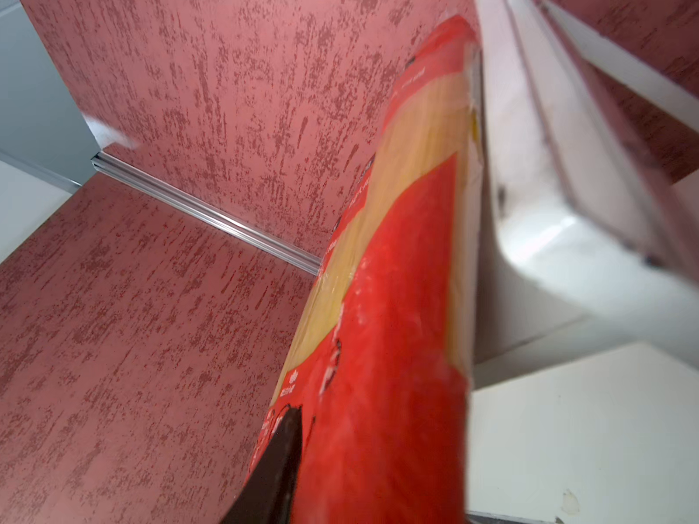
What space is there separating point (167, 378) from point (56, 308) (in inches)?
10.13

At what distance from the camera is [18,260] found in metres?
0.578

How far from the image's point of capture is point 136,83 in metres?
0.485

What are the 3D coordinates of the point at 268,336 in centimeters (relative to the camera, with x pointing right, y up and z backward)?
(-19.1, -16.3, -69.1)

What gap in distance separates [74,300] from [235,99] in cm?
51.5

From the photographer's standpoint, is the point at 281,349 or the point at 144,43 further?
the point at 281,349

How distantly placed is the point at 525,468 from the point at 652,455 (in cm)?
8.8

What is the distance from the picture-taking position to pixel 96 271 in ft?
2.031

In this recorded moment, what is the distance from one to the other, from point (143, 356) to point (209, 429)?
19.5 centimetres

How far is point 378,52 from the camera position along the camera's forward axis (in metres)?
0.346

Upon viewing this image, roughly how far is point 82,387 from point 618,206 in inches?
30.26

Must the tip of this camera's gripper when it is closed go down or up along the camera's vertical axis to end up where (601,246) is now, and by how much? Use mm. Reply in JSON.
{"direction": "up", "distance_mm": 50}

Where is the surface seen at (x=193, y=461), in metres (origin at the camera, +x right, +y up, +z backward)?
(-0.296, -0.354, -0.557)

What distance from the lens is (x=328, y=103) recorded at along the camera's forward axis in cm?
41.5

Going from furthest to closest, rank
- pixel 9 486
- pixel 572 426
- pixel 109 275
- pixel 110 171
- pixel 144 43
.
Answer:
pixel 110 171
pixel 109 275
pixel 9 486
pixel 144 43
pixel 572 426

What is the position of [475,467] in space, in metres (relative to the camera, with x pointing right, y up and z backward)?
(0.117, -0.181, -0.287)

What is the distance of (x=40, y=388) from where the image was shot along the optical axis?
519mm

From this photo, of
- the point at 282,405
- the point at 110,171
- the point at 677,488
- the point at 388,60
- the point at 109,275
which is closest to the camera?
the point at 282,405

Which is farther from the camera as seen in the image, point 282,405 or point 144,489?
point 144,489

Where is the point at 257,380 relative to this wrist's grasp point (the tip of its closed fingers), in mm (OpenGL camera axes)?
(-199, -195, -553)

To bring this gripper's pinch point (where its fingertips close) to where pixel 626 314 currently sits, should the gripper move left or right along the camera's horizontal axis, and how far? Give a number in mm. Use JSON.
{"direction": "right", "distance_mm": 45}

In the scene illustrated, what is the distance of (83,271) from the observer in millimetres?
610

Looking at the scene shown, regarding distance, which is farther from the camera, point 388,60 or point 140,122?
point 140,122

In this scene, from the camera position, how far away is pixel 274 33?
35.9cm

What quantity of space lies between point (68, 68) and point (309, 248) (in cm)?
55.9

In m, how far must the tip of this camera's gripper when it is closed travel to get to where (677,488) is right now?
0.198

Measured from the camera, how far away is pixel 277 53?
1.236 feet
